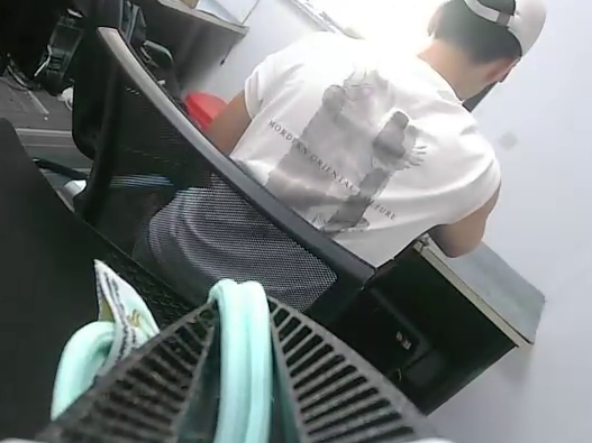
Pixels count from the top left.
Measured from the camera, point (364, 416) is 4 inches away.
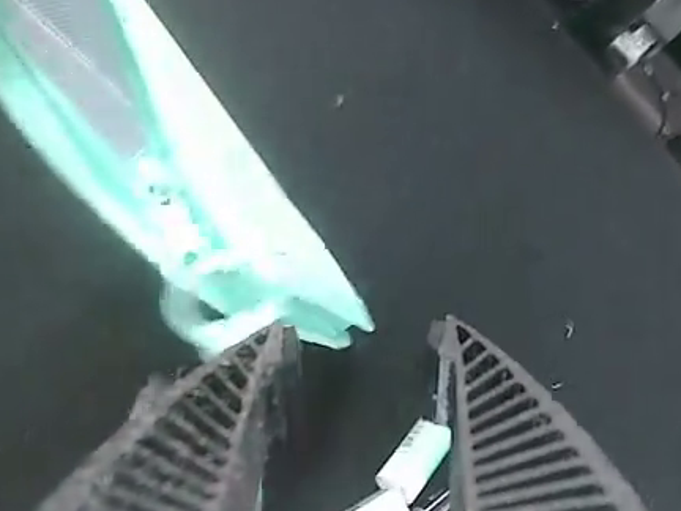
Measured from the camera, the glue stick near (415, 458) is 14 inches away.
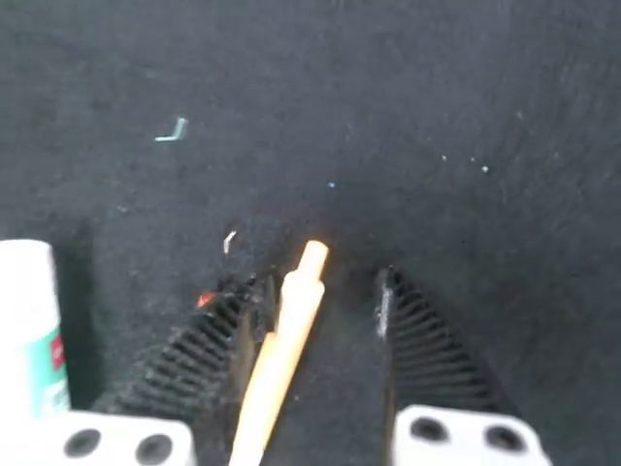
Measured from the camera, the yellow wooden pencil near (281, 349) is 5 inches away.
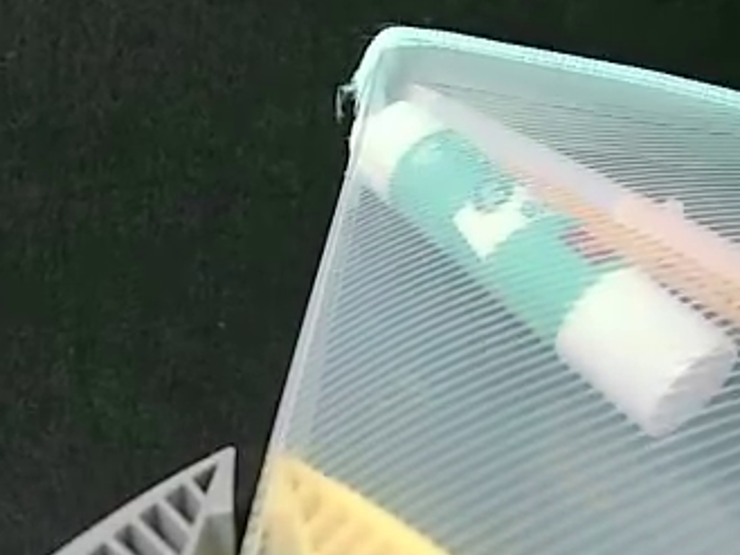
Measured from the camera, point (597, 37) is 10 inches away.
